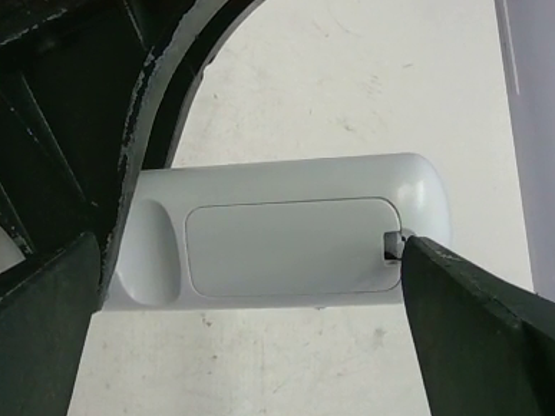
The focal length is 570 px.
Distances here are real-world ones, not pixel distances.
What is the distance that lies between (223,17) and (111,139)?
0.174ft

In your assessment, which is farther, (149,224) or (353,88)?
(353,88)

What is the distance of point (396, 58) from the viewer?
1.990 feet

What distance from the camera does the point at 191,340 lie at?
1.311ft

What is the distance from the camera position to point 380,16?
60.5 centimetres

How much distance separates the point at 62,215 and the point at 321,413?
354 mm

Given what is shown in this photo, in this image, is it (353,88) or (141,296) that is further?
(353,88)

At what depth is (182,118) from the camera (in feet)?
0.60

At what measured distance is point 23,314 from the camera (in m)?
0.10

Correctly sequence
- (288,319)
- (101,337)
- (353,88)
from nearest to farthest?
(101,337) → (288,319) → (353,88)

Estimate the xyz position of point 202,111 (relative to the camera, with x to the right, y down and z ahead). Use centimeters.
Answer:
(-5.9, -7.7, 44.4)

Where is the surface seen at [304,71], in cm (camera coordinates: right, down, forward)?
(2.5, -12.7, 52.0)

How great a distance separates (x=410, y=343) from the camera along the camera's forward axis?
0.53 meters

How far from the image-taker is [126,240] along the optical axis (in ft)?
0.54

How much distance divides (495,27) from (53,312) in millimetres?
760

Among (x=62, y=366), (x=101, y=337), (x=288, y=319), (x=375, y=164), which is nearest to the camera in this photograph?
(x=62, y=366)

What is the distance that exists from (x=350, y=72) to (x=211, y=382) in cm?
32.3

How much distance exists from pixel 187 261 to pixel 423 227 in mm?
67

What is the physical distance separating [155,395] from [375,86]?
1.198 feet

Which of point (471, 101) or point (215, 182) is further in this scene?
point (471, 101)

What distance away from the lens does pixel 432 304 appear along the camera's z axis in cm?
12.9

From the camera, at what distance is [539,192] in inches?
28.24

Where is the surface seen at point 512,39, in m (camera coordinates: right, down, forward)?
(0.326, -0.234, 0.780)
